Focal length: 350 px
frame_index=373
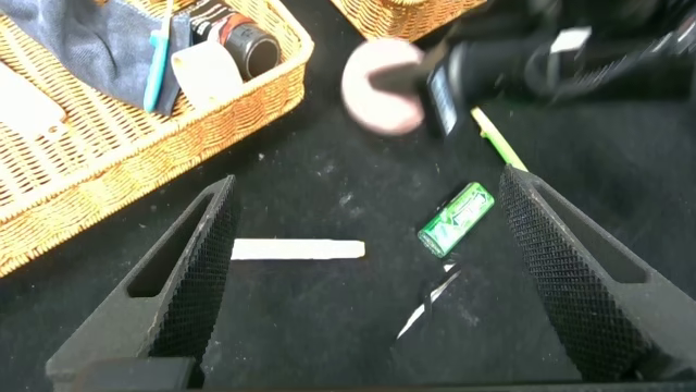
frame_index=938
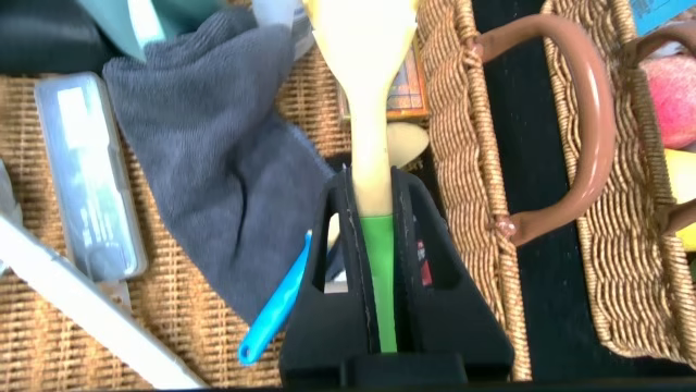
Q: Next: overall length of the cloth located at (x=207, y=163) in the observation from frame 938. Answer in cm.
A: 12.8 cm
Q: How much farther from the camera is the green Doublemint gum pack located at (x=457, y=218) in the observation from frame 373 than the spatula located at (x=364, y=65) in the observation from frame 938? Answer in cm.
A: 22.3 cm
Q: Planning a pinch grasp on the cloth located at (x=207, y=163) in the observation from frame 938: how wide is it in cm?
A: 9.1 cm
